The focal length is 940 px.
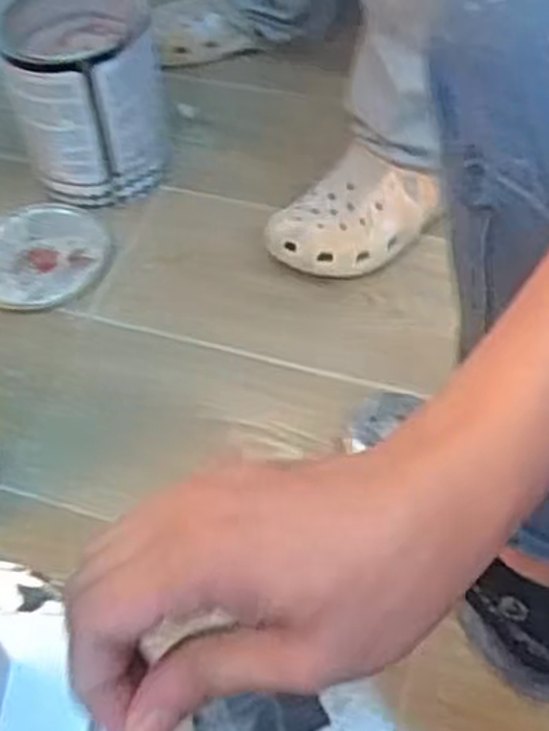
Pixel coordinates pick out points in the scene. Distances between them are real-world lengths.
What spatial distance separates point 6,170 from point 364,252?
0.444 meters

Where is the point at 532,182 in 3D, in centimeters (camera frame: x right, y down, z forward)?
(10.9, -7.8, 39.6)

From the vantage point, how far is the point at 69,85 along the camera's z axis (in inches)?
35.02

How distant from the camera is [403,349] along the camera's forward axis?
2.952 ft

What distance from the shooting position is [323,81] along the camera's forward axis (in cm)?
116.4

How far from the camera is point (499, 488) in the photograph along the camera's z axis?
0.300 m

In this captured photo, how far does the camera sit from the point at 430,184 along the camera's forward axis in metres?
0.939

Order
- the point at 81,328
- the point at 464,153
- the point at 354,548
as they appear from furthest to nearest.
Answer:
the point at 81,328, the point at 464,153, the point at 354,548

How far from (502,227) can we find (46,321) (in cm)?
61.6

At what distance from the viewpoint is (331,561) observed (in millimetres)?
288

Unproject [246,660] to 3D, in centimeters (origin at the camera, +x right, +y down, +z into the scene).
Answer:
(-0.9, 9.1, 29.6)

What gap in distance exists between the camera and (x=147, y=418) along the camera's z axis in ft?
2.853

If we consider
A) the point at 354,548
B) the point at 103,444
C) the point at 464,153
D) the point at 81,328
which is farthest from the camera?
the point at 81,328

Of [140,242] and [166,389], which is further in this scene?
[140,242]

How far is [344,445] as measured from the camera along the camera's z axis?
0.805 metres

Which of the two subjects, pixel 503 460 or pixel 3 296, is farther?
pixel 3 296

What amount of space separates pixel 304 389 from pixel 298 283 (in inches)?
4.98

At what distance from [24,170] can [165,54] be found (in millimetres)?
251

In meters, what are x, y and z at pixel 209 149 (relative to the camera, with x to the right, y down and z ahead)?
(-0.077, -0.257, 1.092)

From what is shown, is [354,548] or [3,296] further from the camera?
[3,296]

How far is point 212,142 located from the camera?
1100mm

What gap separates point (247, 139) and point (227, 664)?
89.2 centimetres

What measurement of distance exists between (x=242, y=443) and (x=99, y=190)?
350 millimetres
